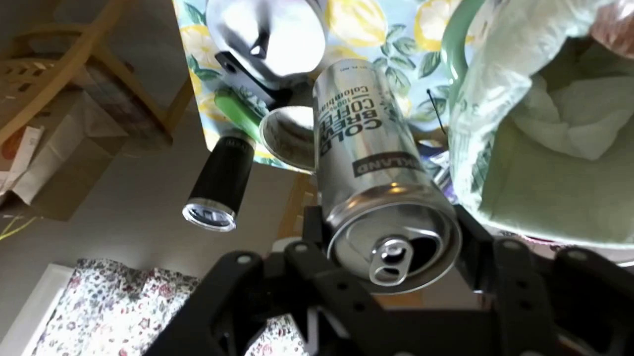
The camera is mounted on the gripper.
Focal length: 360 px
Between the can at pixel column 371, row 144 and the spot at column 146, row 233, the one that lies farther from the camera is the spot at column 146, row 233.
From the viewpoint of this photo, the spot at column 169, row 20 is 5 feet away.
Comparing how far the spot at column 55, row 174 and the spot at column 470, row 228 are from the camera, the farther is the spot at column 55, row 174.
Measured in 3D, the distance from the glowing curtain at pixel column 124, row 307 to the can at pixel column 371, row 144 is 5 feet.
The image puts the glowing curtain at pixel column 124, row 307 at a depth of 4 feet.
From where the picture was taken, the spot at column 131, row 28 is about 5 feet away.
